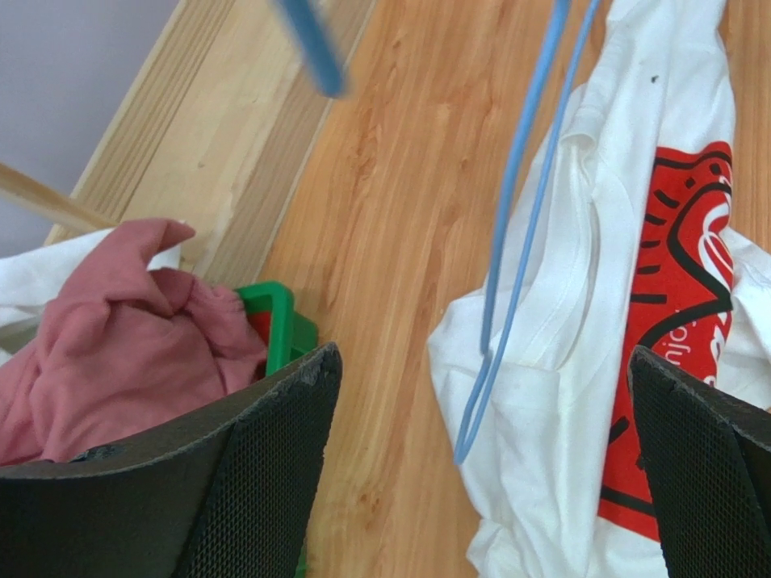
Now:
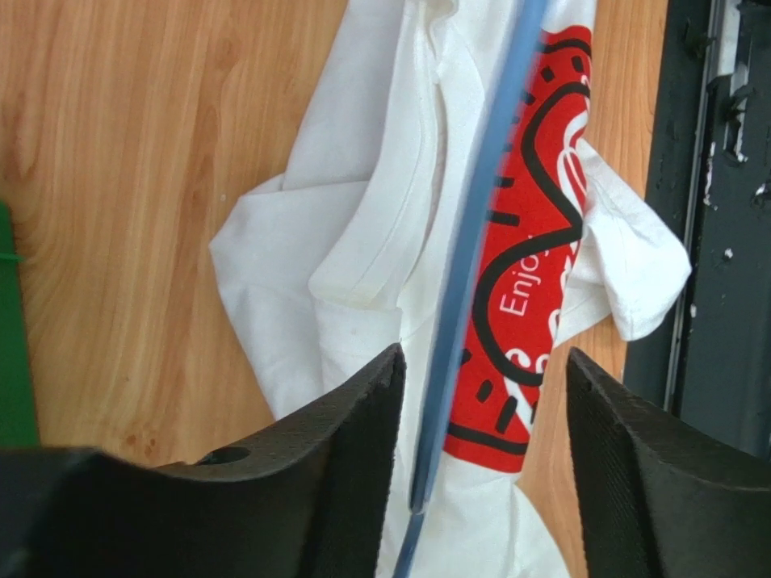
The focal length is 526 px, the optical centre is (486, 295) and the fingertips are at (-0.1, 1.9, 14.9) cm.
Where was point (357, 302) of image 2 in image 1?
[523, 364]
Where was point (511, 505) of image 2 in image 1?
out of view
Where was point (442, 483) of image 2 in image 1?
[602, 550]
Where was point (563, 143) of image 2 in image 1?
[703, 229]
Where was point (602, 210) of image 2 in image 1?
[750, 282]
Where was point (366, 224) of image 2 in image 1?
[532, 307]
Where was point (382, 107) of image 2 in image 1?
[545, 229]
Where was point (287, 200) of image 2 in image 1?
[480, 301]
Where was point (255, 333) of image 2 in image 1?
[453, 407]
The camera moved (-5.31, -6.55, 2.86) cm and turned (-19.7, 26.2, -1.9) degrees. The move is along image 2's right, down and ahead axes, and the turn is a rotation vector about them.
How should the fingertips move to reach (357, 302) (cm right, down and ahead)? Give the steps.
Same point in image 1: (523, 364)
Lens distortion: small
Corrected for the turn = (523, 364) rotated by (19.7, -26.2, 1.9) degrees = (268, 173)
Shift in y = 173 - 302 = -129 px
Pixels from centre = 173 - 295 = -122 px
Depth = (focal length * move down - pixels from centre * move ahead) / shift = (526 * (-6.55) - (-122) * 2.86) / (-129) = (-3445.3 - (-348.92)) / (-129) = -3096.38 / (-129) = 24.0 cm
Right of the camera = (x - centre x) * depth / focal length = (357 - 486) * 24.0 / 526 = -5.9 cm
Down from the camera = (y - centre y) * depth / focal length = (302 - 295) * 24.0 / 526 = 0.3 cm
From the fingertips = (right, down, depth) - fingertips = (-5.9, 0.3, 24.0) - (-0.1, 1.9, 14.9) = (-5.8, -1.6, 9.1) cm
Between the fingers? no
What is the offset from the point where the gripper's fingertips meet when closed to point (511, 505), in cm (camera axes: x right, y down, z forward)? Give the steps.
Same point in image 1: out of view, so can't triangulate
Depth ~ 28.9 cm
Right of the camera = (x - centre x) * depth / focal length = (511 - 486) * 28.9 / 526 = 1.4 cm
Down from the camera = (y - centre y) * depth / focal length = (505 - 295) * 28.9 / 526 = 11.5 cm
From the fingertips = (right, down, depth) - fingertips = (1.4, 11.5, 28.9) - (-0.1, 1.9, 14.9) = (1.5, 9.6, 14.0) cm
Between the fingers? no
